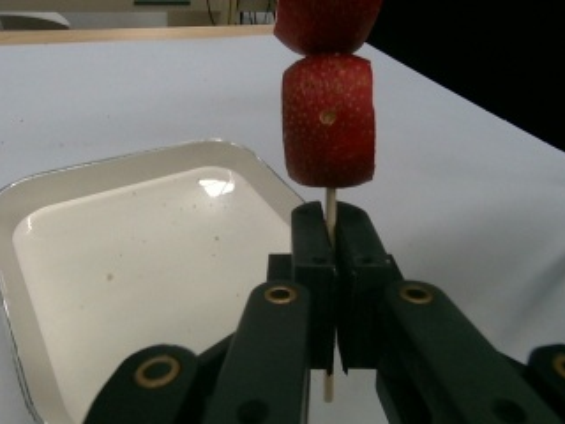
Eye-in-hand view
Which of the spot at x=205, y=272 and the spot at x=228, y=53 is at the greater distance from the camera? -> the spot at x=228, y=53
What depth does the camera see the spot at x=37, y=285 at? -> roughly 6.9 inches
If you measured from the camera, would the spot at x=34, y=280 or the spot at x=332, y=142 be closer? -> the spot at x=332, y=142
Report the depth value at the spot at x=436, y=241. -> roughly 9.9 inches
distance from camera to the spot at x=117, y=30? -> roughly 18.2 inches
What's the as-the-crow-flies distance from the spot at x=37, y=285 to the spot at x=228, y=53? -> roughly 13.2 inches
